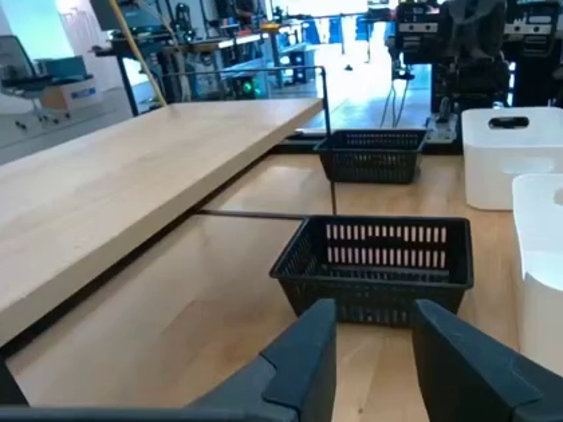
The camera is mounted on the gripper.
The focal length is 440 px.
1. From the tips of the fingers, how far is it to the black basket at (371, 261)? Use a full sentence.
Measured at the fingertips, my distance to the black basket at (371, 261) is 32.9 cm.
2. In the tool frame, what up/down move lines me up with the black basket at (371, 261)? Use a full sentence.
In the tool frame, the vertical correction needed to align with the black basket at (371, 261) is 11.0 cm down.
